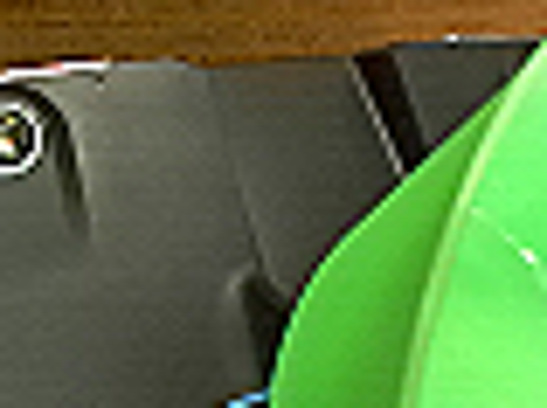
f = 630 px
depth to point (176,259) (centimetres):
46.7
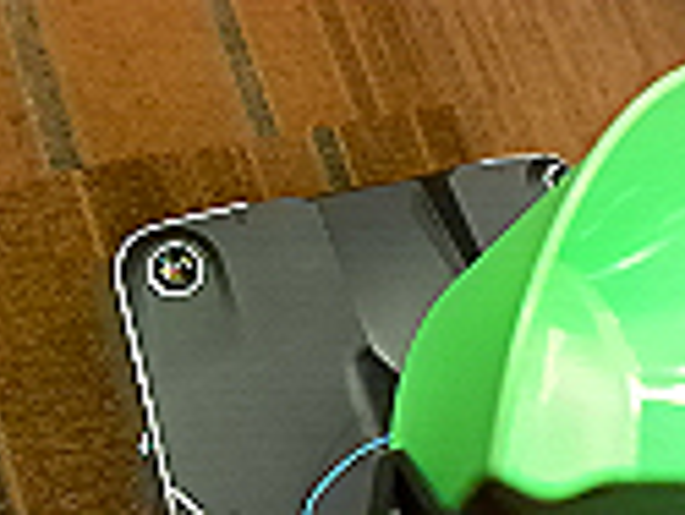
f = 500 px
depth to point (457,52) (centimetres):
111.9
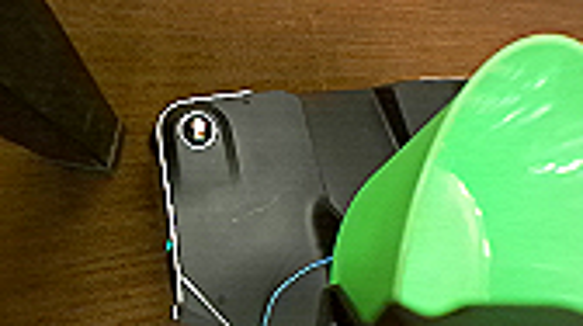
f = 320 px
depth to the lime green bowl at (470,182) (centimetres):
18.7
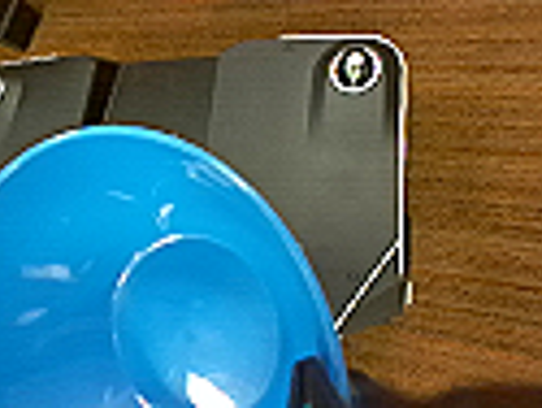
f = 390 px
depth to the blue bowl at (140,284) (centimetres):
18.2
